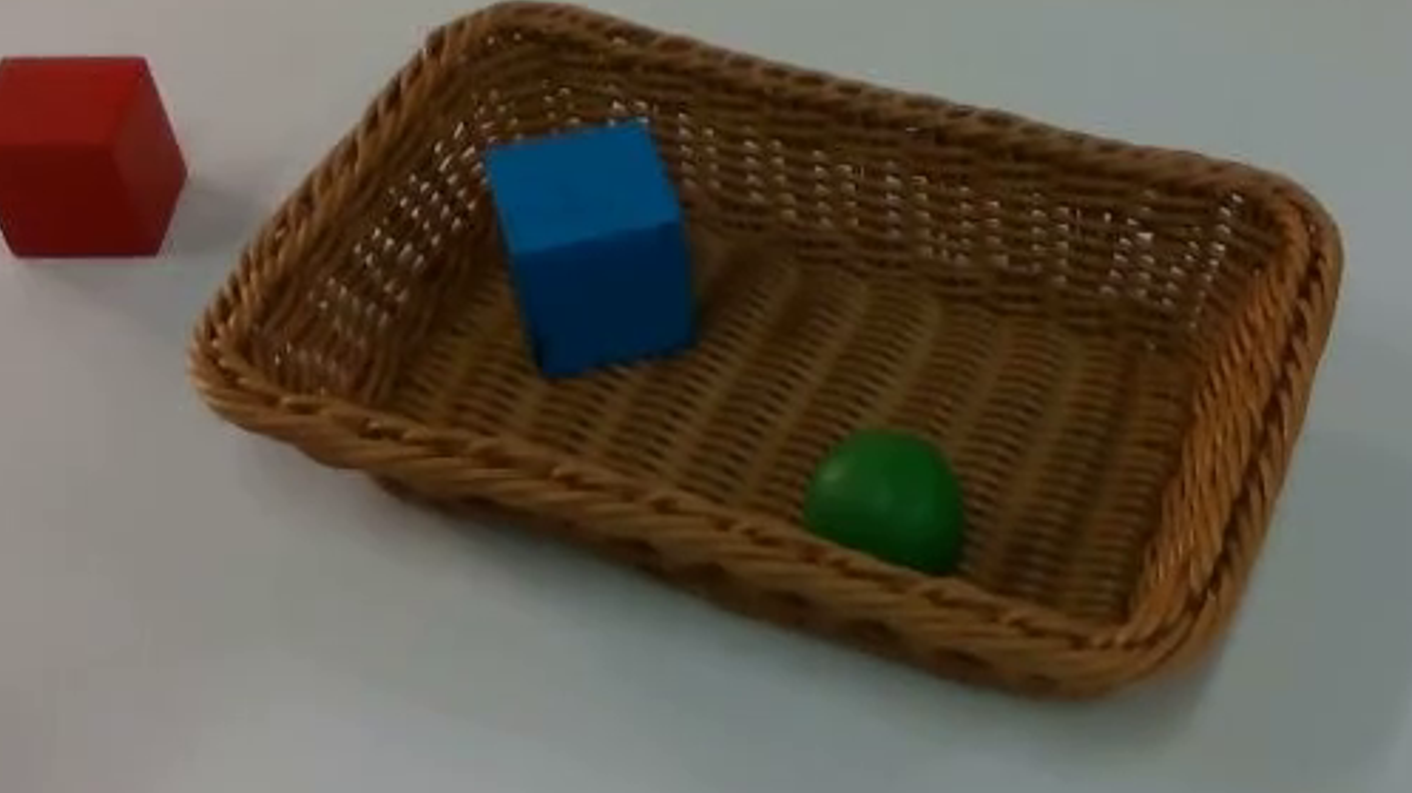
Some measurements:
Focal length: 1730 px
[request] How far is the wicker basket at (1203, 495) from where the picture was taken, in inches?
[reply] 18.0 inches from the camera.
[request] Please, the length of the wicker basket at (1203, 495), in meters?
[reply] That's around 0.299 meters.
